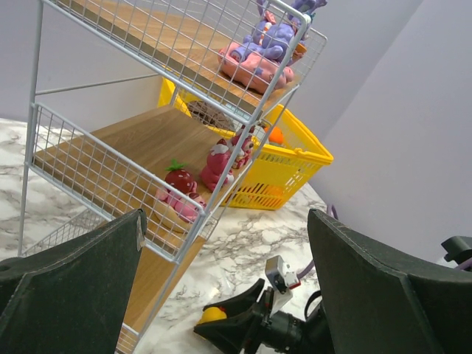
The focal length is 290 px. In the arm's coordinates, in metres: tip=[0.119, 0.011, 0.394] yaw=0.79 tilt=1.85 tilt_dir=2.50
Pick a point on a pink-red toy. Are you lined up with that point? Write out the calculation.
Pink-red toy: pixel (220, 153)
Where the gripper would land, going straight down: (151, 339)
Gap right in the picture ≈ 0.019 m
Gap up in the picture ≈ 0.221 m
Picture right, in the arm's axes = (cos(yaw), sin(yaw)) = (cos(0.79), sin(0.79)) = (0.704, 0.710)
Picture up, in the arm's axes = (-sin(yaw), cos(yaw)) = (-0.710, 0.704)
Move = gap right * picture right + gap up * picture up = 0.019 * (0.704, 0.710) + 0.221 * (-0.710, 0.704) = (-0.144, 0.169) m
Target = tip + move = (0.119, 0.011) + (-0.144, 0.169) = (-0.025, 0.180) m
Length of the move = sqrt((-0.144)^2 + 0.169^2) = 0.222 m
Lined up (within 0.02 m)? 0.222 >= 0.02, so no
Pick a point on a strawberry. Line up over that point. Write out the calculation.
Strawberry: pixel (179, 178)
Where the gripper would land, going straight down: (151, 339)
Gap right in the picture ≈ -0.021 m (as if seen from straight overhead; perspective puts the point's pixel right of the landing spot)
Gap up in the picture ≈ 0.144 m
Picture right, in the arm's axes = (cos(yaw), sin(yaw)) = (cos(0.79), sin(0.79)) = (0.704, 0.710)
Picture up, in the arm's axes = (-sin(yaw), cos(yaw)) = (-0.710, 0.704)
Move = gap right * picture right + gap up * picture up = -0.021 * (0.704, 0.710) + 0.144 * (-0.710, 0.704) = (-0.117, 0.086) m
Target = tip + move = (0.119, 0.011) + (-0.117, 0.086) = (0.002, 0.097) m
Length of the move = sqrt((-0.117)^2 + 0.086^2) = 0.145 m
Already lined up (within 0.02 m)? 0.145 >= 0.02, so no
